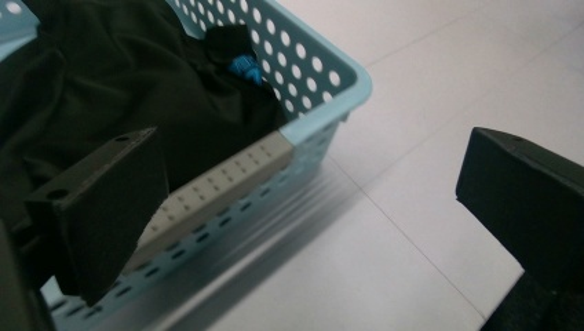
1. Estimate the camera's range to the dark cloth at (117, 88).
18.0 cm from the camera.
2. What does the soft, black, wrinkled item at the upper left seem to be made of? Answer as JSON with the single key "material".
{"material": "fabric"}
3. So how far away from us is the grey strip at (221, 182) in this picture?
Roughly 11.5 cm.
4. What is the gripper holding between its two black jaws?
nothing
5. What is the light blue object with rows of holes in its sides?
a basket
6. In three-dimensional space, how far apart are the grey strip at (221, 182) and the dark cloth at (117, 88)?
The distance is about 11.6 cm.
7. Report the depth value at the surface at (292, 44).
Roughly 18.8 cm.
